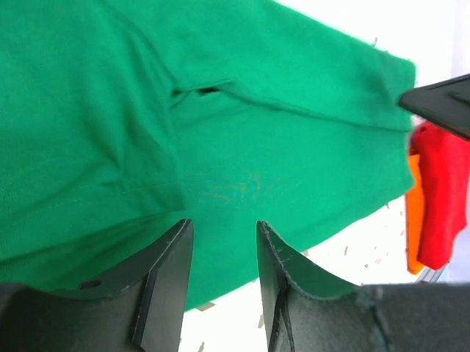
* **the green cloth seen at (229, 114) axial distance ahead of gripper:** 3 inches
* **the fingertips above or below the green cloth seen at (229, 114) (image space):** below
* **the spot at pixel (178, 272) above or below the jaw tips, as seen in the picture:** below
